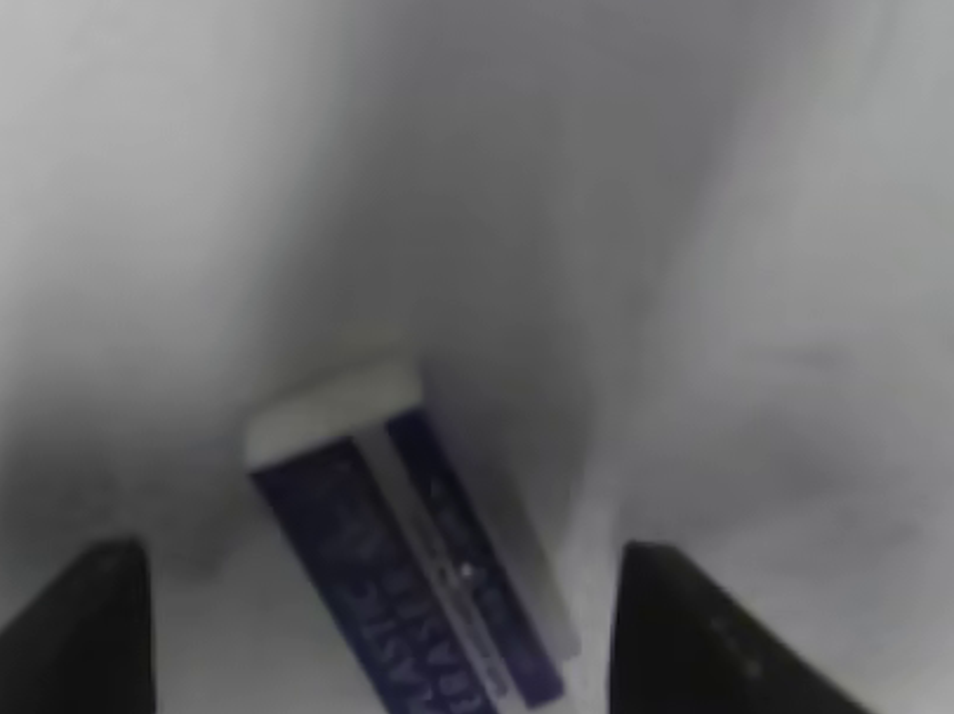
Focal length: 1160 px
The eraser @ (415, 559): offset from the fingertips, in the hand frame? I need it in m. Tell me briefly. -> Approximately 0.004 m right, 0.005 m up and 0.004 m forward.
